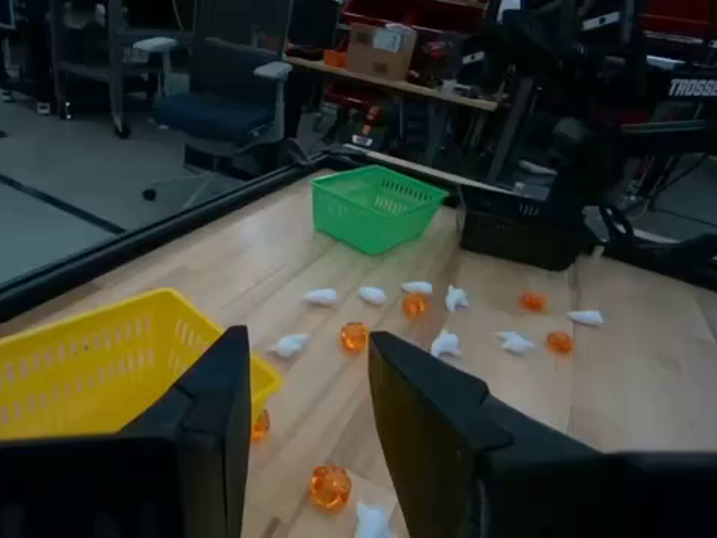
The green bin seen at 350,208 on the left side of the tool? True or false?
false

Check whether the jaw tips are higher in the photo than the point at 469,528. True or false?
True.

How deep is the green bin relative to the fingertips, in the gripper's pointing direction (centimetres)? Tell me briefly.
Approximately 42.3 cm.

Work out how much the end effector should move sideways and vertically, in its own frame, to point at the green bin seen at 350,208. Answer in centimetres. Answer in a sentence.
Move the gripper 5.2 cm to the right and 5.8 cm down.

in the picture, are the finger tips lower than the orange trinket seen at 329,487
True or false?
False.

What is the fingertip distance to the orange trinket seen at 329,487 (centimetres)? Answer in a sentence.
That's about 18.1 cm.

